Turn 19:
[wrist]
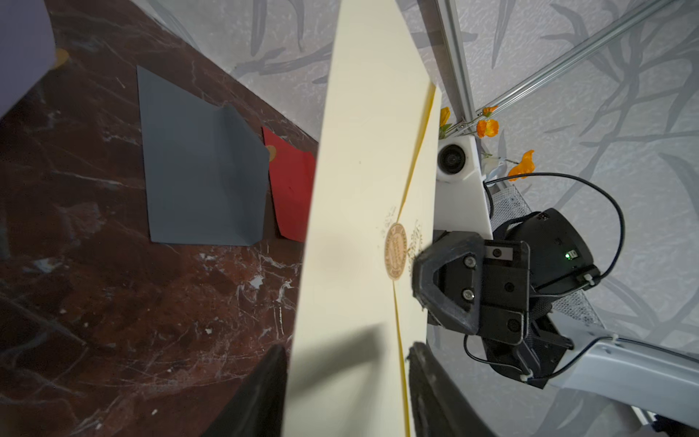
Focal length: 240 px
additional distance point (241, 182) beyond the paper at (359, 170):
267 millimetres
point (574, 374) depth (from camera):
246 millimetres
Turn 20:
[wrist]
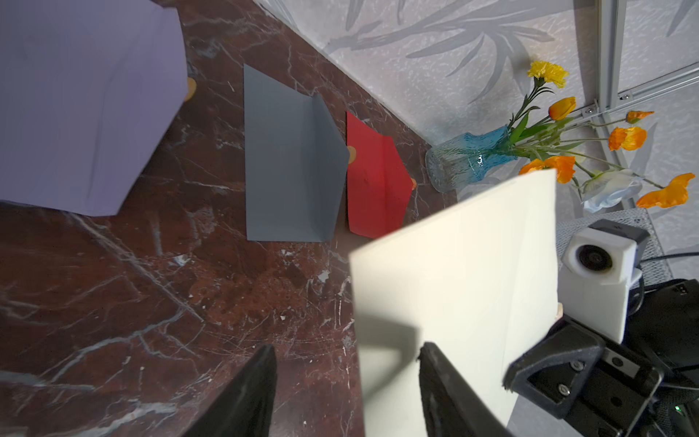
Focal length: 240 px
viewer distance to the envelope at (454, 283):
106 millimetres
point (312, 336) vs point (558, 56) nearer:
point (312, 336)
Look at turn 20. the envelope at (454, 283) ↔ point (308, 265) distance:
249 millimetres
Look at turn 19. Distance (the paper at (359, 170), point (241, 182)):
310 millimetres
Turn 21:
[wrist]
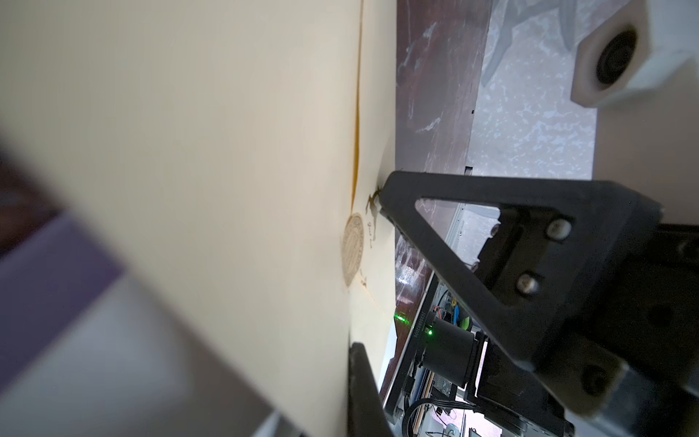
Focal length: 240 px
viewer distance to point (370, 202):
105 millimetres
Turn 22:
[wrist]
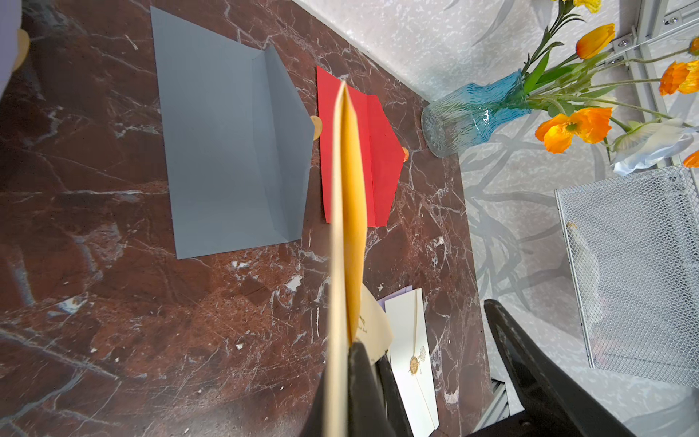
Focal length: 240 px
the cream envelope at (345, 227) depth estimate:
85 millimetres
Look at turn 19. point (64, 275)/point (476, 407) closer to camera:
point (64, 275)
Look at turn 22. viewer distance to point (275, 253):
275 millimetres
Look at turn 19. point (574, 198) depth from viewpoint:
666 millimetres
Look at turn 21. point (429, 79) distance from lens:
141 millimetres
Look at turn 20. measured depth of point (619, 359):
184 millimetres
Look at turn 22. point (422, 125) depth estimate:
576 millimetres
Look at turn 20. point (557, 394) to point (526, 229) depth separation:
58 millimetres
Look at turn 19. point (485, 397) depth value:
680 millimetres
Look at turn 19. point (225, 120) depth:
385 millimetres
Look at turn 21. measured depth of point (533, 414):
236 millimetres
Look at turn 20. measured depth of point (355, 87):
504 millimetres
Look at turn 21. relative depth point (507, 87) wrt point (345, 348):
278 millimetres
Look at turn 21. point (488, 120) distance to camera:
422 millimetres
